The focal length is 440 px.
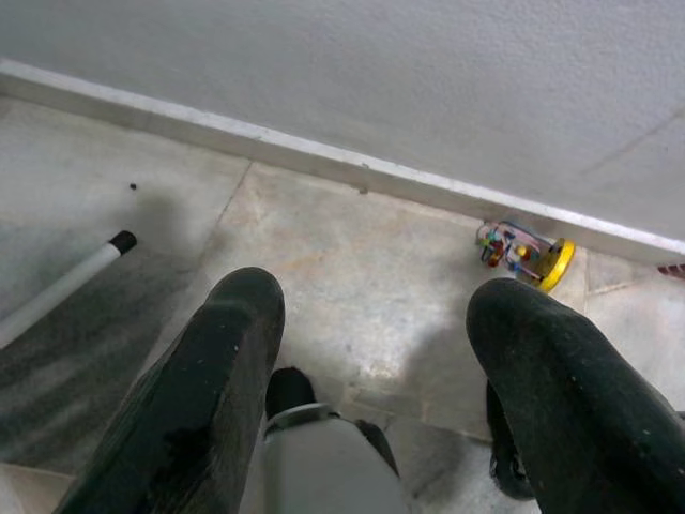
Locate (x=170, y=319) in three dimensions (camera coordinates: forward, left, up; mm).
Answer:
(623, 251, -89)

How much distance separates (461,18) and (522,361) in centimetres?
30.9

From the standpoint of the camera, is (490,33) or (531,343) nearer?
(531,343)

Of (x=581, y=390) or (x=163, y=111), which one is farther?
(x=163, y=111)

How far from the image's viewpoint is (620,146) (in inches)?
16.56

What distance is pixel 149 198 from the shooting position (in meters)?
0.645

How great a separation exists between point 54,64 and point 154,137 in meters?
0.148

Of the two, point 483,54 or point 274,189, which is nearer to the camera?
point 483,54

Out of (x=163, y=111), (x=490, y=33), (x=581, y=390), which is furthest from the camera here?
(x=163, y=111)

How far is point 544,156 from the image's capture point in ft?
1.557

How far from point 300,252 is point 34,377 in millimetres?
401

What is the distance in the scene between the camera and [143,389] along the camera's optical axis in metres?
0.060

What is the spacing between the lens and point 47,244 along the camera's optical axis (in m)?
0.624

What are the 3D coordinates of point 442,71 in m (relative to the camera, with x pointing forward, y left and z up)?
(0.377, -0.084, 0.162)

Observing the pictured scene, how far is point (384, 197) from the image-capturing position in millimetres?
672

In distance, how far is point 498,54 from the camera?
342 mm

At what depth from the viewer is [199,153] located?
65.8 cm

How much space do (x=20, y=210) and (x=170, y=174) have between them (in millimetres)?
217

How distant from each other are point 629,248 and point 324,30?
22.11 inches

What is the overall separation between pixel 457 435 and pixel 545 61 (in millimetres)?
507

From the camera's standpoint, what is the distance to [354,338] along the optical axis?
0.641m

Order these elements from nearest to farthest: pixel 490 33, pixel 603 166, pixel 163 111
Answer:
pixel 490 33, pixel 603 166, pixel 163 111

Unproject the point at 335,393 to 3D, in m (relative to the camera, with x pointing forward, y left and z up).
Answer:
(0.628, 0.015, -0.196)
